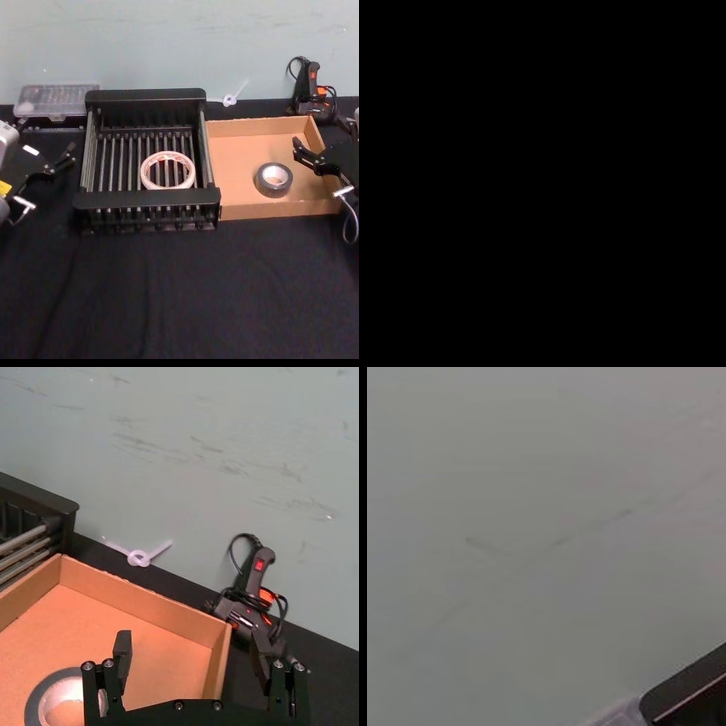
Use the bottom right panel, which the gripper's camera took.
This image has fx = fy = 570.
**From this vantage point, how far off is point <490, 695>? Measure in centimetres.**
Approx. 45.9 cm.

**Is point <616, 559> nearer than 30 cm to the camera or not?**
No.

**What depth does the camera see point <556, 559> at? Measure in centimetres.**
Approx. 43.5 cm.

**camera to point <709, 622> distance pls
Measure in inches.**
Approx. 18.9 in.

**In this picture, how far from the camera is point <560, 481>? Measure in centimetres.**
Approx. 41.9 cm.

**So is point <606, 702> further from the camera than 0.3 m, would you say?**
Yes.

